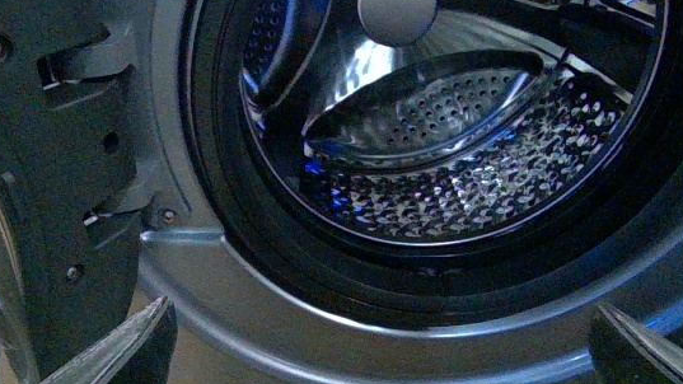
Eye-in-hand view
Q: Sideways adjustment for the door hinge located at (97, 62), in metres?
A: left 0.133 m
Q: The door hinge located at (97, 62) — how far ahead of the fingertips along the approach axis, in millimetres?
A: 195 mm
